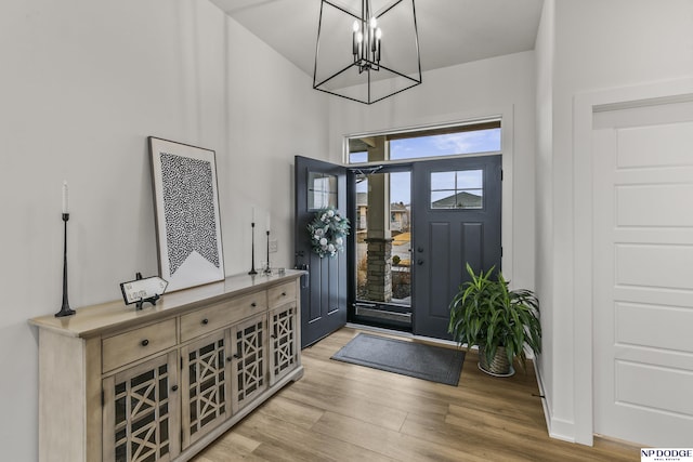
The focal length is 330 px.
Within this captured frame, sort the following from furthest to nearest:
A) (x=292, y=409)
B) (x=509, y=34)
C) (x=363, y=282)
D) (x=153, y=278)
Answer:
1. (x=363, y=282)
2. (x=509, y=34)
3. (x=292, y=409)
4. (x=153, y=278)

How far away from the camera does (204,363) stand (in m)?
2.06

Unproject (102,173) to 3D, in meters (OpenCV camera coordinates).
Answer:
(-1.46, -0.34, 1.97)

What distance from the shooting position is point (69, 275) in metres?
1.83

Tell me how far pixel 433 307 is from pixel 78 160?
11.6 feet

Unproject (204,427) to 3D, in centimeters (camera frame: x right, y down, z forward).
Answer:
(-89, 123, 205)

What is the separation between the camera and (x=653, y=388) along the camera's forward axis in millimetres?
2047

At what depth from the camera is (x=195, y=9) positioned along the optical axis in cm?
255

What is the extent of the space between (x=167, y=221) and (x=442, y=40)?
302cm

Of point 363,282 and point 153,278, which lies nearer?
point 153,278

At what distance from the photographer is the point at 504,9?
2.78 metres

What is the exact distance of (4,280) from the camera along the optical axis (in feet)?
5.19

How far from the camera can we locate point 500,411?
97.7 inches

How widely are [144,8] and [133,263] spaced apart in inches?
67.0

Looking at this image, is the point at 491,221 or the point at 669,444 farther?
the point at 491,221

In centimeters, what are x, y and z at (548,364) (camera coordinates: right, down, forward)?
(152, 100, 249)

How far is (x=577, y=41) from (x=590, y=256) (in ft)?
4.52

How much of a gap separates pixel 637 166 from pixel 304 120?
310 cm

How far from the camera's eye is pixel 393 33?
3.13 meters

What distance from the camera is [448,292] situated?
12.6 ft

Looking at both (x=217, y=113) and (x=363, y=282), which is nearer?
(x=217, y=113)

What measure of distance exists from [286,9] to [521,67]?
2.46 m

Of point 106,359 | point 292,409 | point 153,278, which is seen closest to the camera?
point 106,359
